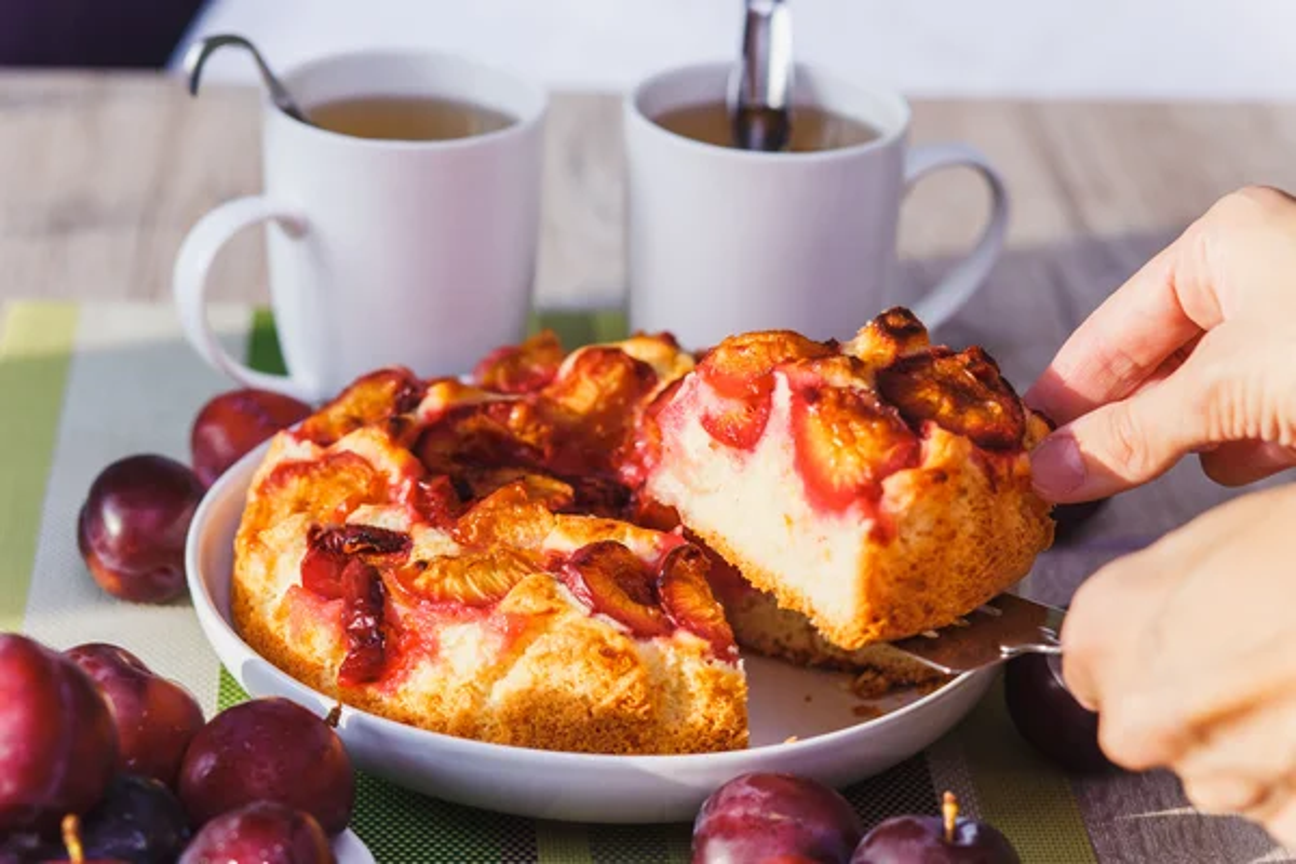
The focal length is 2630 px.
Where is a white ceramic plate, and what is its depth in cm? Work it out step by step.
Pixel: (582, 776)
Opposite edges: (219, 653), (938, 737)
Span in the image = sqrt((938 - 219)^2 + (737 - 653)^2) = 724 px
Real span: about 18.5 cm
Distance = focal length * real span / span in the image = 2630 * 18.5 / 724 = 67.2 cm
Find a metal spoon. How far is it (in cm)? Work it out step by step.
Pixel: (266, 74)
Opposite edges: (191, 46), (309, 122)
Span in the image = sqrt((309 - 191)^2 + (122 - 46)^2) = 140 px
Real span: about 4.7 cm
Distance = focal length * real span / span in the image = 2630 * 4.7 / 140 = 88.3 cm
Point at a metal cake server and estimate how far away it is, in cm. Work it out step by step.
Pixel: (990, 636)
Opposite edges: (893, 646), (1063, 616)
Span in the image = sqrt((1063 - 893)^2 + (646 - 616)^2) = 173 px
Real span: about 4.7 cm
Distance = focal length * real span / span in the image = 2630 * 4.7 / 173 = 71.5 cm
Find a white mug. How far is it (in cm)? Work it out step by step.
Pixel: (780, 219)
Opposite edges: (629, 214), (1005, 223)
Span in the image = sqrt((1005 - 629)^2 + (223 - 214)^2) = 376 px
Real span: about 12.4 cm
Distance = focal length * real span / span in the image = 2630 * 12.4 / 376 = 86.7 cm
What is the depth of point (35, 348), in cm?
91.5
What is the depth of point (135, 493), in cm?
77.7
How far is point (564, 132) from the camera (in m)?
1.141
